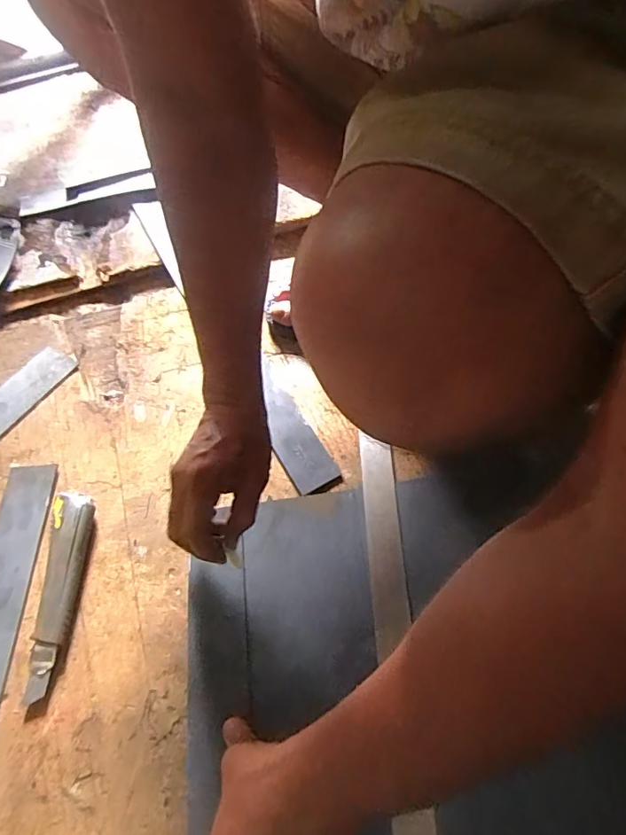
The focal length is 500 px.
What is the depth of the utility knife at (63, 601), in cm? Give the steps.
Opposite edges: (76, 493), (44, 699)
True size parallel to the image plane ≈ 19.2 cm
Size in pixels = √((76 - 44)² + (699 - 493)²) = 208 px
Depth = focal length × true size / size in pixels = 500 × 19.2 / 208 = 46.2 cm
